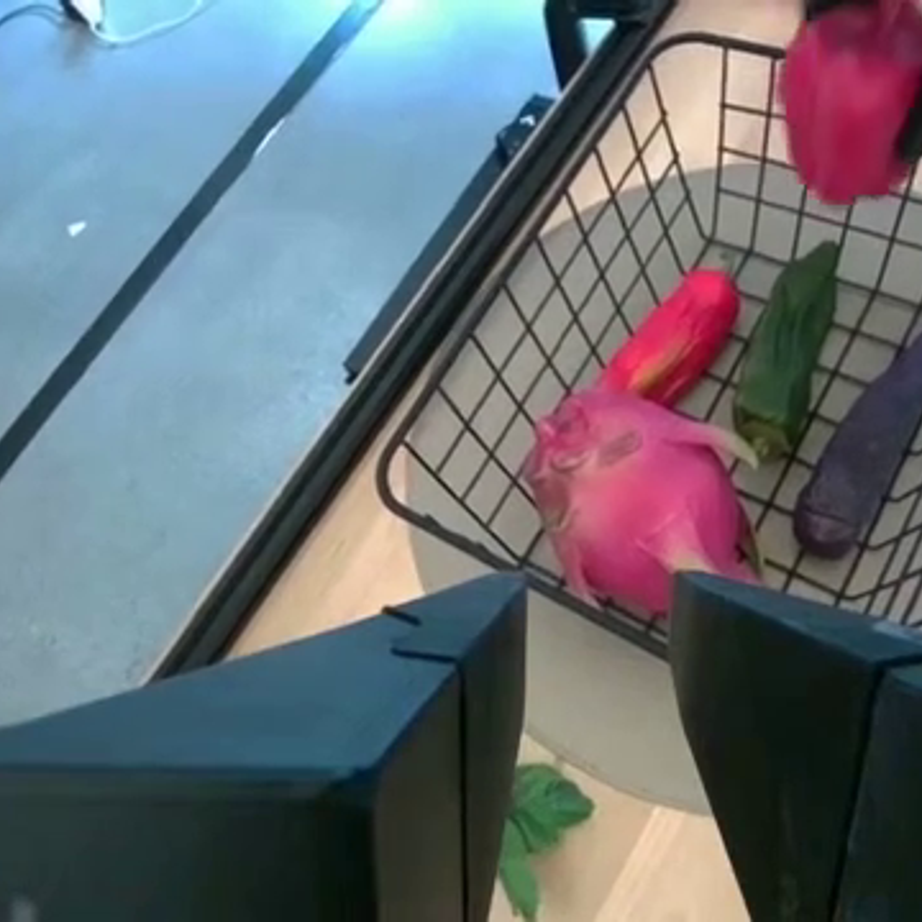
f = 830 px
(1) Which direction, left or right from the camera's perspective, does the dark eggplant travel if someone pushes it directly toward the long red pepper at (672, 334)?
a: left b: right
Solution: a
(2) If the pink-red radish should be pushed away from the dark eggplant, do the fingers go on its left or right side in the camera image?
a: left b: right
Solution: b
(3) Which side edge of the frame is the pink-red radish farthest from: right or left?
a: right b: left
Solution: b
